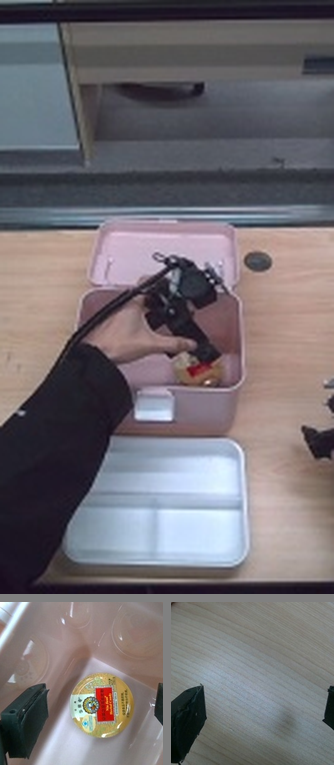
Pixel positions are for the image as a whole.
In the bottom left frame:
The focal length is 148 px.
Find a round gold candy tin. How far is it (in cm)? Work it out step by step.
Position in the image: (102, 704)
Edge pixels: (79, 682), (124, 727)
Apparent span = sqrt((124 - 79)^2 + (727 - 682)^2) = 64 px
Real span: about 7.0 cm
Depth = focal length * real span / apparent span = 148 * 7.0 / 64 = 16.2 cm
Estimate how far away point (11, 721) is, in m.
0.062
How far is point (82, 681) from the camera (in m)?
0.166
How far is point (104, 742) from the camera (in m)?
0.183
